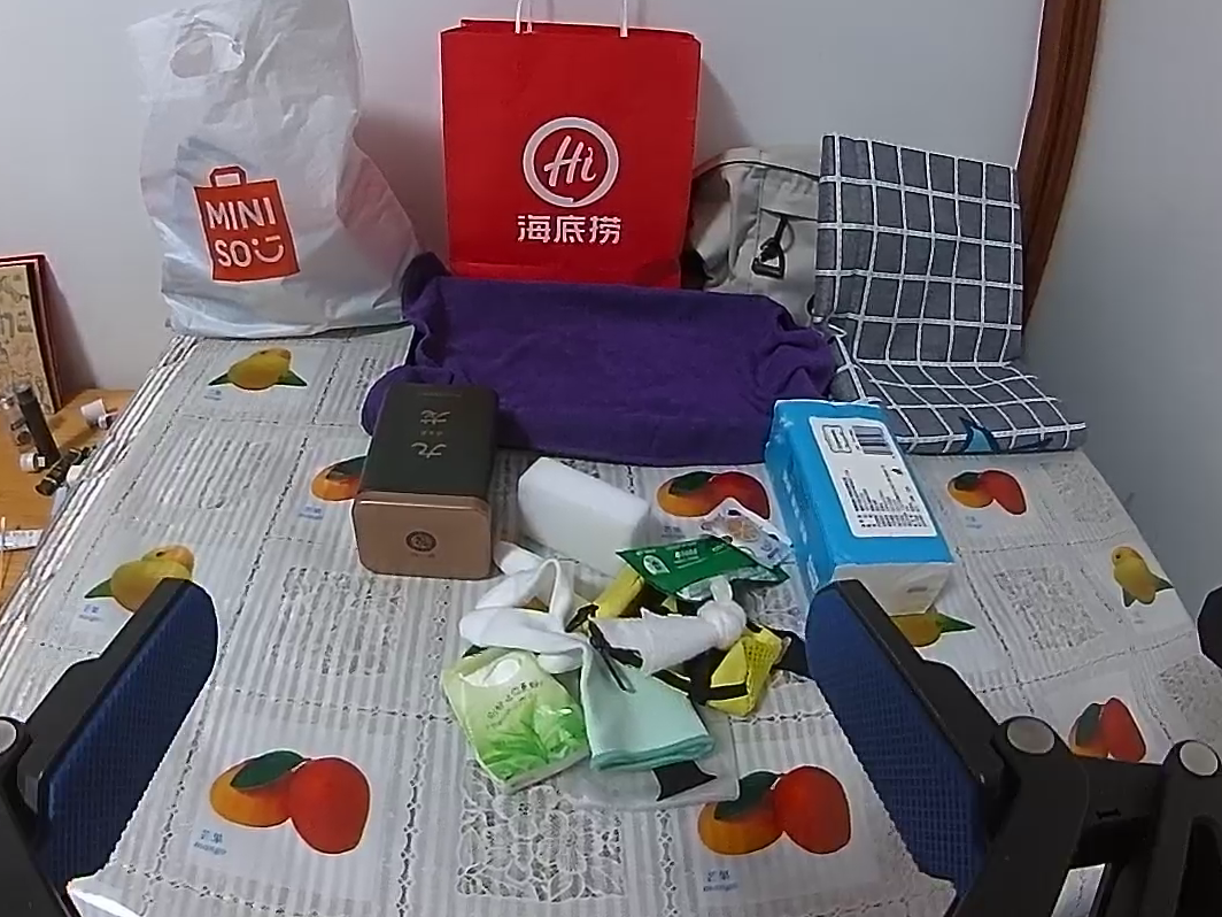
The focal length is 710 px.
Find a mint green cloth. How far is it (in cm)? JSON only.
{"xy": [637, 717], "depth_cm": 32.8}
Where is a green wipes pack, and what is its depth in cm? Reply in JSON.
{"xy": [686, 567], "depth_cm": 39.7}
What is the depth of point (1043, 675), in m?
0.340
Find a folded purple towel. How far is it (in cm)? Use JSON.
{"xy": [605, 361], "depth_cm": 62.4}
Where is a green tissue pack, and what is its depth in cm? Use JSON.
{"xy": [511, 714], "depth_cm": 32.5}
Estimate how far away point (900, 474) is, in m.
0.425
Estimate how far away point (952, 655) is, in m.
0.361
